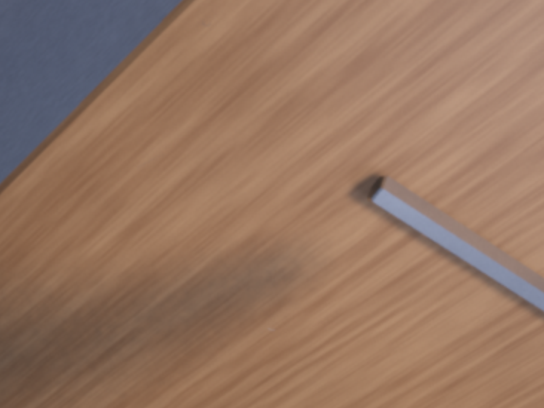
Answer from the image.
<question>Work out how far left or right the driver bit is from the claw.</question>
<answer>right 4.2 centimeters</answer>
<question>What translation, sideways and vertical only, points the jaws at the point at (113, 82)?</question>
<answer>left 4.5 centimeters / up 3.1 centimeters</answer>
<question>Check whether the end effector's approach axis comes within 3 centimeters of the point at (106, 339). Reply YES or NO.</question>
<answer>NO</answer>
